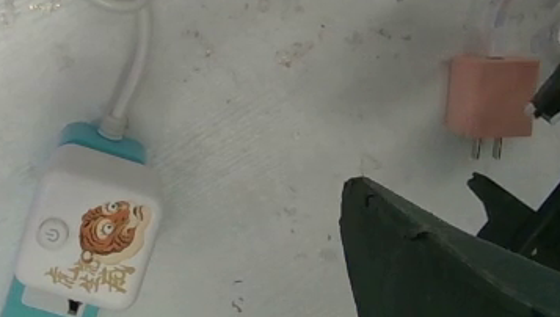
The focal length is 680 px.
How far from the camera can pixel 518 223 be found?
0.857ft

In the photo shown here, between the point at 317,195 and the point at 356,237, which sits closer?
the point at 356,237

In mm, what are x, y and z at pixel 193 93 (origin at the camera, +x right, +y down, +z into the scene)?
(-49, -36, 374)

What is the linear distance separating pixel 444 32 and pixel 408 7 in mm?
26

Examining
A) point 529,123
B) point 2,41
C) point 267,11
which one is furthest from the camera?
point 529,123

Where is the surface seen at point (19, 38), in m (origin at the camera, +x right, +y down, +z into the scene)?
(-0.139, -0.064, 0.343)

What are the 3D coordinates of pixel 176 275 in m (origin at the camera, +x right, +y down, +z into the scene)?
(-0.062, 0.069, 0.401)

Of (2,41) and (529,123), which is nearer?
(2,41)

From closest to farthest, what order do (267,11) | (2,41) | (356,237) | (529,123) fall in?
(356,237), (2,41), (267,11), (529,123)

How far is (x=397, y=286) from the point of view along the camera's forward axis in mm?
120

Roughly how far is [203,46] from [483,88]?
152 mm

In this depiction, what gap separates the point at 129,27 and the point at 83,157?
0.291 ft

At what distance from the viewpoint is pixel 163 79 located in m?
0.368

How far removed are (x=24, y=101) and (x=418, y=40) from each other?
0.729 feet

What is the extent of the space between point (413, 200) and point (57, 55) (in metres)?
0.223

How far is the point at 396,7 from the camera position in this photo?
1.272ft

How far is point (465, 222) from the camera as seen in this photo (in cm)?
43.4

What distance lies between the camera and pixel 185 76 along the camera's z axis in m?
0.371

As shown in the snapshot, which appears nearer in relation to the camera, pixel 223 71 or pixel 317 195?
pixel 223 71

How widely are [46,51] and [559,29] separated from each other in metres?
0.248

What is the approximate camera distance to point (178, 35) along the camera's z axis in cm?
36.4

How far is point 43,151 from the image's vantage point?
0.363 m

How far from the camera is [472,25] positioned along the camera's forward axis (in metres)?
0.401
